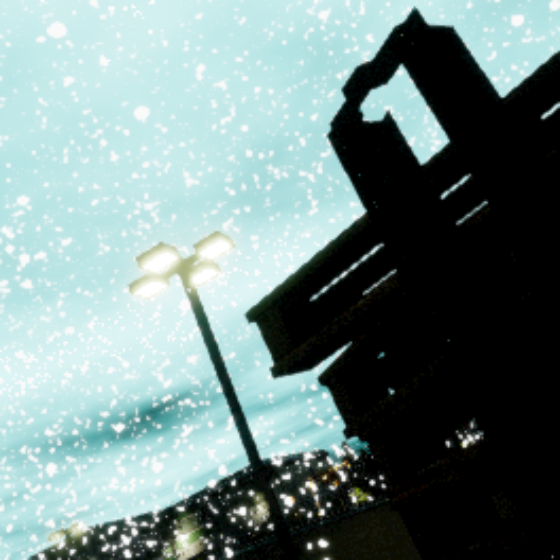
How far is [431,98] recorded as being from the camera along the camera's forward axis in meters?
1.36

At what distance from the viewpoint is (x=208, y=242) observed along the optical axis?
47.5 ft

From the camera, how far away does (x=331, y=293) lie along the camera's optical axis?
2.28 meters

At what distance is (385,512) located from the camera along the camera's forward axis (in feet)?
66.6

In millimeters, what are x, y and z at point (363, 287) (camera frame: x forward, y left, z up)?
(2340, -291, -14)

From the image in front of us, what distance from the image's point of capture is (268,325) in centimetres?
209

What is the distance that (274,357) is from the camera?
2083 millimetres

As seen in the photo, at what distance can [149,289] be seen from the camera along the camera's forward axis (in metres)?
15.3

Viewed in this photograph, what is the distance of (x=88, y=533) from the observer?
82.2 metres

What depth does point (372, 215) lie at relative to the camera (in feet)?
5.28
